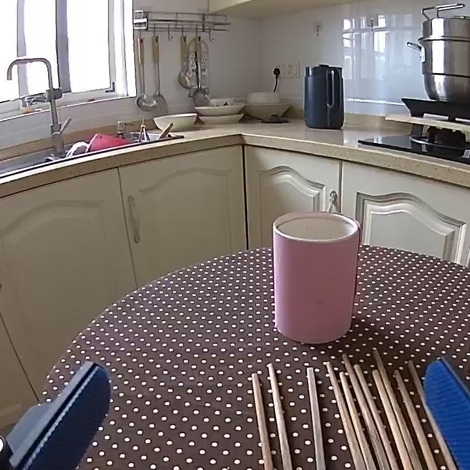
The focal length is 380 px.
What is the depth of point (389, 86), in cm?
138.3
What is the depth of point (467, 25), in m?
0.746
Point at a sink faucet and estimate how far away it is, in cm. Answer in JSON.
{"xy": [18, 61], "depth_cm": 94.1}
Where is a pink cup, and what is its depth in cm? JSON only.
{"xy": [316, 247], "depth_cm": 33.4}
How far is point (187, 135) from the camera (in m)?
1.230
